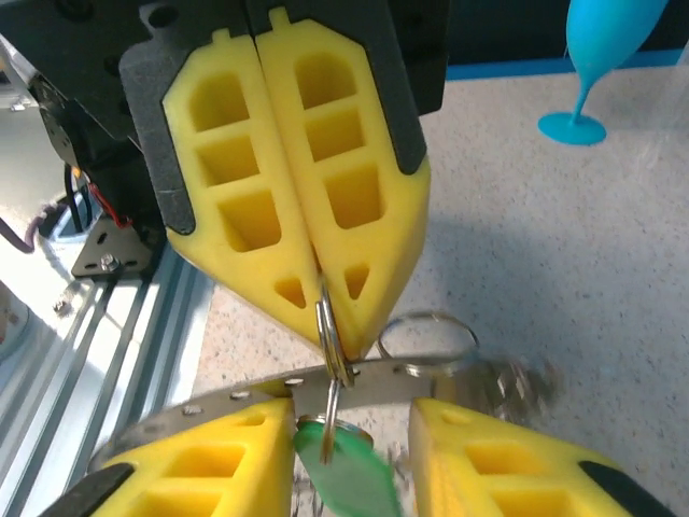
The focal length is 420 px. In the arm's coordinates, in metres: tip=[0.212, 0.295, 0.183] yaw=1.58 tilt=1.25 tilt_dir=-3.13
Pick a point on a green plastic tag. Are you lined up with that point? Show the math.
Green plastic tag: at (355, 485)
Going straight down, the gripper lands at: (352, 419)
Gap right in the image ≈ 0.001 m
Gap up in the image ≈ -0.011 m
Image right, in the arm's axes = (cos(yaw), sin(yaw)) = (cos(1.58), sin(1.58)) = (-0.009, 1.000)
Image up, in the arm's axes = (-sin(yaw), cos(yaw)) = (-1.000, -0.009)
Move = gap right × image right + gap up × image up = 0.001 × (-0.009, 1.000) + (-0.011) × (-1.000, -0.009) = (0.011, 0.001) m
Goal = tip + move = (0.212, 0.295) + (0.011, 0.001) = (0.223, 0.296) m
Length of the move = √(0.011² + 0.001²) = 0.011 m
Lined up (within 0.02 m)? 0.011 < 0.02, so yes
